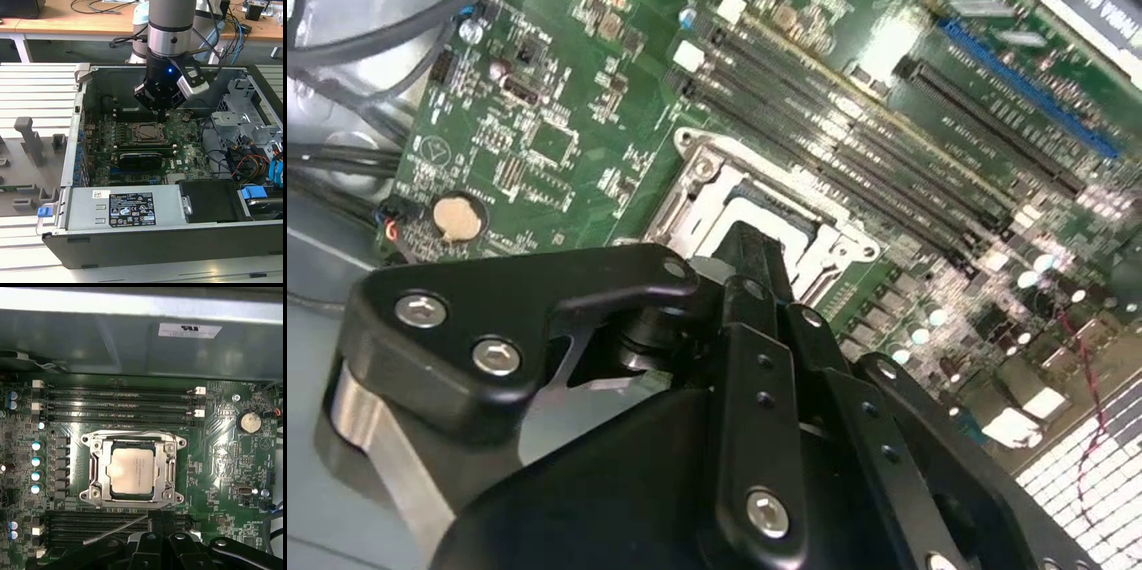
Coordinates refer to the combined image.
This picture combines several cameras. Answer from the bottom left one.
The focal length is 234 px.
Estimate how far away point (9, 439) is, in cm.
22.8
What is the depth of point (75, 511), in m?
0.23
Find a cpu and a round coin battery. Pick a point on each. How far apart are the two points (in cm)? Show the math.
Cpu: at (131, 471), depth: about 22.5 cm
Round coin battery: at (249, 423), depth: about 22.9 cm
Difference in the image plane: about 12.5 cm
Depth difference = 22.9 - 22.5 = 0.4 cm
Distance = sqrt(difference in the image plane^2 + depth difference^2) = sqrt(12.5^2 + 0.4^2) = 12.5 cm
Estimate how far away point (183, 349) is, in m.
0.15
